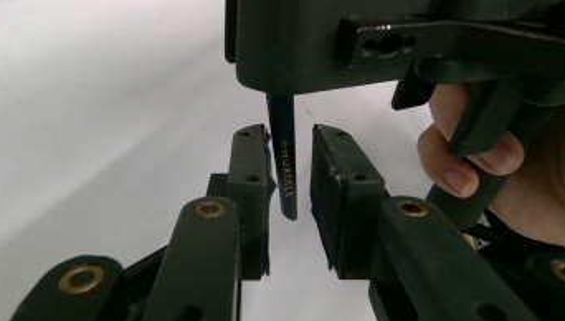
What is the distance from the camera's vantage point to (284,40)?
0.067 metres

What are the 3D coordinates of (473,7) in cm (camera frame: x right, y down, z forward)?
(4.0, -3.2, 7.6)

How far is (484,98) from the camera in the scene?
107mm

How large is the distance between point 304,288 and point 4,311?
0.117 meters

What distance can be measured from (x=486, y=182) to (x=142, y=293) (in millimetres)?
147

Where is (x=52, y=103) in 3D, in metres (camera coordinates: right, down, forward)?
(-0.090, -0.022, 0.134)

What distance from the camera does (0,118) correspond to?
12.1 cm

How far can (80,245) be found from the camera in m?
0.121

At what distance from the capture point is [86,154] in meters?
0.134

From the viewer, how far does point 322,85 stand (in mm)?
75

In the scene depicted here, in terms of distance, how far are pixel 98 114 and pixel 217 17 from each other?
0.100 m

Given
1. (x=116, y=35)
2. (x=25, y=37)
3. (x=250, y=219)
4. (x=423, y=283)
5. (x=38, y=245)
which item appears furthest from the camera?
(x=116, y=35)

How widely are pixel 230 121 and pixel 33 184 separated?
0.302 ft

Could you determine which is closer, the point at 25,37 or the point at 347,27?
the point at 347,27

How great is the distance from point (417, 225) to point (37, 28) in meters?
0.160

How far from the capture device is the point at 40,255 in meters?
0.113

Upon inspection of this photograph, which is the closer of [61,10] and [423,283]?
[423,283]

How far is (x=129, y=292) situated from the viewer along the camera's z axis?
0.201 ft

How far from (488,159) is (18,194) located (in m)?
0.169

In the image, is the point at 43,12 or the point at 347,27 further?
the point at 43,12

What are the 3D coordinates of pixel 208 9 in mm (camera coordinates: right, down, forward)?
(-43, -89, 207)

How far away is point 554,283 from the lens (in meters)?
0.059

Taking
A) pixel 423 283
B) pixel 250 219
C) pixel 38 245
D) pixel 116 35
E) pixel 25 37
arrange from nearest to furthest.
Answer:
pixel 423 283 < pixel 250 219 < pixel 38 245 < pixel 25 37 < pixel 116 35
